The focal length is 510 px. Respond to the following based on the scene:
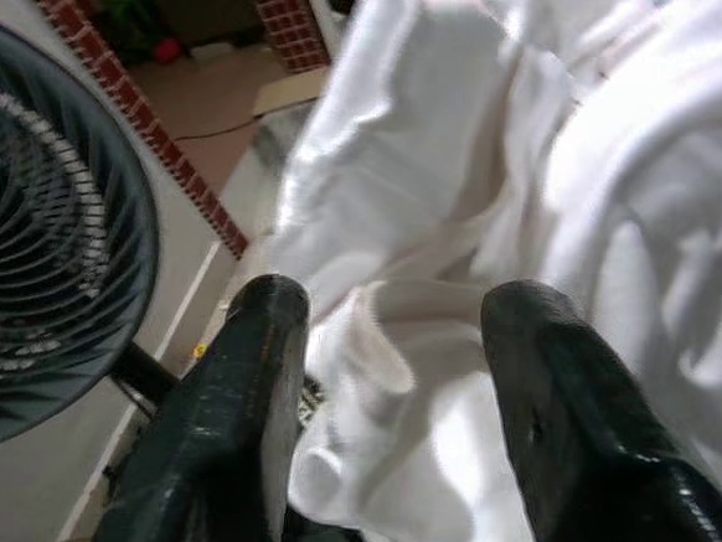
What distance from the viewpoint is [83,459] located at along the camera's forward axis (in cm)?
93.9

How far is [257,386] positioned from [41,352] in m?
0.37

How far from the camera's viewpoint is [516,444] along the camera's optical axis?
8.3 cm

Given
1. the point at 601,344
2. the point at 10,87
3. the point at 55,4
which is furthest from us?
the point at 55,4

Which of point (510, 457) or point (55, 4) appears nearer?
point (510, 457)

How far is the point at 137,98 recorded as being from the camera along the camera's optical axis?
1033 millimetres

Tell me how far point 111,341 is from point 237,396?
356 mm

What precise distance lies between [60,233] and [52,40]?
0.76 m

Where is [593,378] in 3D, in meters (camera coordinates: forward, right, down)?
(0.064, 0.030, 0.014)

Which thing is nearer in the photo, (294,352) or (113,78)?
(294,352)

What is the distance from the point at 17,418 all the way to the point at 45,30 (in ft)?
2.74

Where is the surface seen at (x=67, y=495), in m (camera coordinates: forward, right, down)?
(0.914, -0.546, 0.418)

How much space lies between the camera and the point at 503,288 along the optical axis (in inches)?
3.91

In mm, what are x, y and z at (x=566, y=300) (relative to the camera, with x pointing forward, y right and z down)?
(89, 37, 5)

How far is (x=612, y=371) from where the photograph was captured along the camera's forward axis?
0.07 m

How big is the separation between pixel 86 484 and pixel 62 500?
0.05 meters

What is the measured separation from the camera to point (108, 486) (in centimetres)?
97.5

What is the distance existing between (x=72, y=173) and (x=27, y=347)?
13.1cm

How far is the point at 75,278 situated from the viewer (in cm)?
36.2

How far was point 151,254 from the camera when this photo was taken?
1.243 feet

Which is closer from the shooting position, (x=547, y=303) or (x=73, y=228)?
(x=547, y=303)

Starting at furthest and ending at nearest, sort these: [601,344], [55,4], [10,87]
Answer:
[55,4]
[10,87]
[601,344]

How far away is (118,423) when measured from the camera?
1.00 meters
